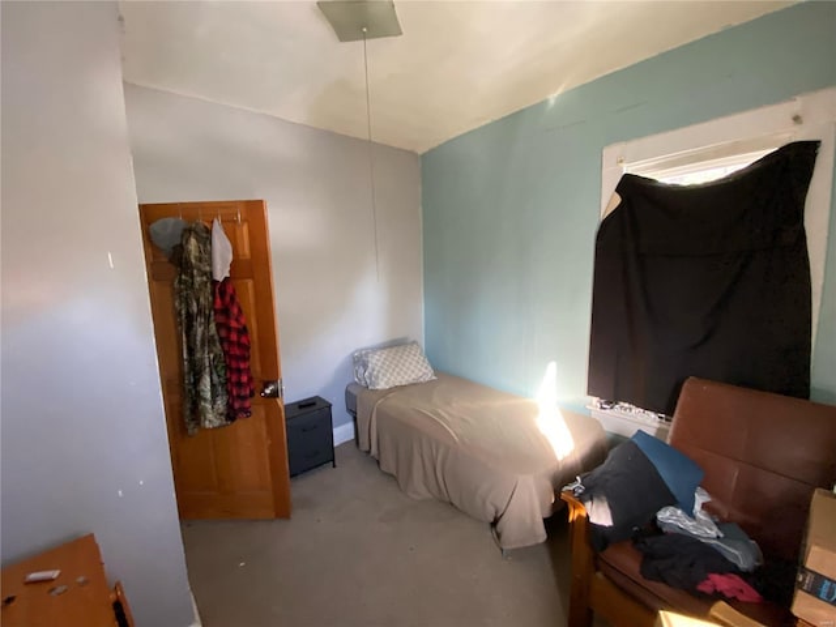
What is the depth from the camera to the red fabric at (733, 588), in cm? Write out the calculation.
Edges: (697, 584), (762, 598)
Actual size parallel to the image plane ~ 21.7 cm
Size in the image = sqrt((762 - 697)**2 + (598 - 584)**2) = 66 px
Focal length ~ 350 px
Distance from the camera = focal length * actual size / size in the image = 350 * 21.7 / 66 = 115.1 cm
